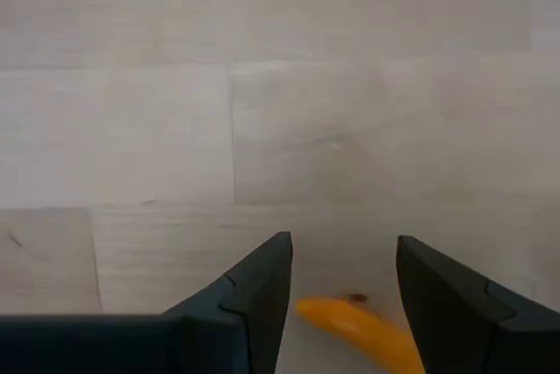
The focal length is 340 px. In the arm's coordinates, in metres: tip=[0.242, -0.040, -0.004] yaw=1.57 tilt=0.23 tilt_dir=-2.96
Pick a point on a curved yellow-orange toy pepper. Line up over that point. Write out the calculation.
Curved yellow-orange toy pepper: pixel (336, 316)
Spot straight below the gripper: (348, 240)
Error right in the image: about -0.004 m
Error up in the image: about -0.024 m
Image right, in the arm's axes = (cos(yaw), sin(yaw)) = (cos(1.57), sin(1.57)) = (0.001, 1.000)
Image up, in the arm's axes = (-sin(yaw), cos(yaw)) = (-1.000, 0.001)
Move = error right * image right + error up * image up = -0.004 * (0.001, 1.000) + (-0.024) * (-1.000, 0.001) = (0.024, -0.004) m
Goal = tip + move = (0.242, -0.040) + (0.024, -0.004) = (0.266, -0.044) m
Length of the move = sqrt(0.024^2 + (-0.004)^2) = 0.024 m
Lined up before moving (within 0.02 m)? 0.024 >= 0.02, so no
